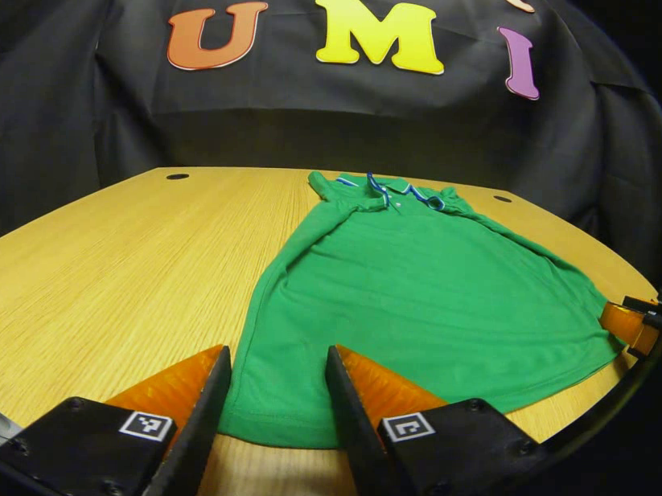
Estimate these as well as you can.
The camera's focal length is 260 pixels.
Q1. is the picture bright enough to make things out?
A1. yeah, it's well lit and the main things are easy to see.

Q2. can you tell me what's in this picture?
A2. a green collared shirt is laid out on a light wooden table in front of gripper fingers with orange parts, with a black cloth and colorful letters behind it.

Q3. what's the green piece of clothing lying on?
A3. on the wooden table

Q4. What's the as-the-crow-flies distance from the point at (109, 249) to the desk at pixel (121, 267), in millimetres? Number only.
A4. 49

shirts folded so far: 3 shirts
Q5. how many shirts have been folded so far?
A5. 3 shirts have been folded so far.

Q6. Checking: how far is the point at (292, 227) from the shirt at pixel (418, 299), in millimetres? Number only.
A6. 171

